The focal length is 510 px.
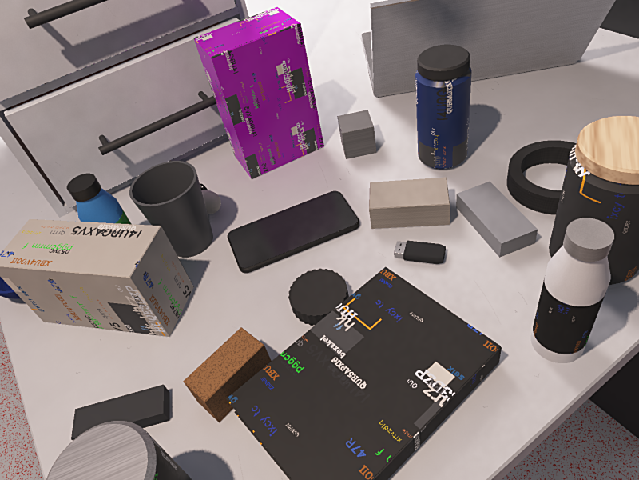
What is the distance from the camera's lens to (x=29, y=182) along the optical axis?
0.772m

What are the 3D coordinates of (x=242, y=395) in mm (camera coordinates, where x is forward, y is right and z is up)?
(438, -66, -133)

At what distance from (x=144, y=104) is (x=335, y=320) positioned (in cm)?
39.2

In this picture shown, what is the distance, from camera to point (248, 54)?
0.580 m

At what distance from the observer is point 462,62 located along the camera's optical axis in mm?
542

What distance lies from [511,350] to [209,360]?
26.7cm

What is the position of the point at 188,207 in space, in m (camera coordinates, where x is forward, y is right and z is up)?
(0.550, -0.141, 0.035)

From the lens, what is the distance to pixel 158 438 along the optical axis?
45.2 centimetres

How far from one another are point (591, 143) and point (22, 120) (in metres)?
0.597

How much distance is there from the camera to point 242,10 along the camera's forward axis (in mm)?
672

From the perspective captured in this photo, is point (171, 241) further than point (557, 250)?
Yes

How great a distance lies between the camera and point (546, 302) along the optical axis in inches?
15.84

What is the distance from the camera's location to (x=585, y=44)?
0.709 metres

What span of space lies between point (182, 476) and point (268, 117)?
42.4 centimetres

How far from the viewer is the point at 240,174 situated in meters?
0.698

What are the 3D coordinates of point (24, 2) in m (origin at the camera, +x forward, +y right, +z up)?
(0.534, -0.307, 0.247)

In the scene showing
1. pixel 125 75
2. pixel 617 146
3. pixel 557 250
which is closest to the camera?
pixel 617 146

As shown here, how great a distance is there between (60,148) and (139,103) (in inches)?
4.38

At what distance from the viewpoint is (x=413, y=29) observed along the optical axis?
25.02 inches

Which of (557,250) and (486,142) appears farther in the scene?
(486,142)

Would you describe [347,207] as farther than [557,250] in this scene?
Yes

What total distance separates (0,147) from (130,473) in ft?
2.445

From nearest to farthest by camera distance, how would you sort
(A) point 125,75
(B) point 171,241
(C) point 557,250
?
(C) point 557,250 → (B) point 171,241 → (A) point 125,75
